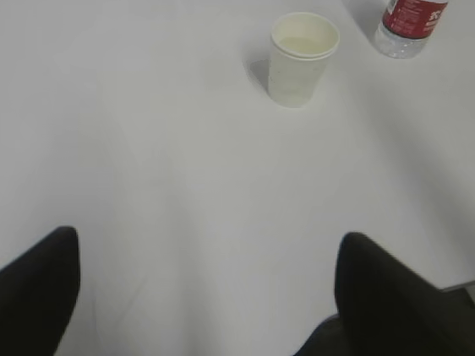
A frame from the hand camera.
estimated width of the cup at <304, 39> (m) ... 0.06
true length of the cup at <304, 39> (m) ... 0.10
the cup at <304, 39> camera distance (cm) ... 46
